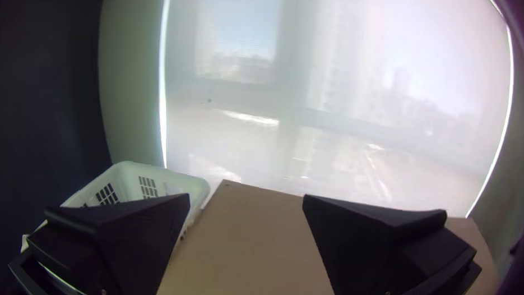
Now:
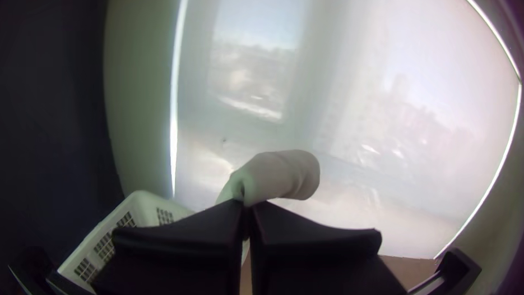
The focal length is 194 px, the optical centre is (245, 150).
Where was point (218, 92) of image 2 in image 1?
[200, 52]
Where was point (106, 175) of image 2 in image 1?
[100, 167]
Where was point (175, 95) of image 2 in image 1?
[160, 65]
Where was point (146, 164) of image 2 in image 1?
[137, 147]
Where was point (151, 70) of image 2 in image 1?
[138, 47]
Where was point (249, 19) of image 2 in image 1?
out of view
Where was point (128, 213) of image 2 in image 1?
[108, 184]
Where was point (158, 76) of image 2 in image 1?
[144, 51]
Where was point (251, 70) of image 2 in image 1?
[231, 25]
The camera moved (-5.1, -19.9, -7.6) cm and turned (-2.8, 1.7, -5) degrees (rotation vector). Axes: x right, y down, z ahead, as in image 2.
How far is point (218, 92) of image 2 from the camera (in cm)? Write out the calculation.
Same point in image 1: (200, 52)
Lens distortion: too large to triangulate
Estimated depth: about 71.4 cm
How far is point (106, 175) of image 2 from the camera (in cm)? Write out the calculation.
Same point in image 1: (100, 167)
Lens distortion: too large to triangulate
Estimated depth: about 109.4 cm
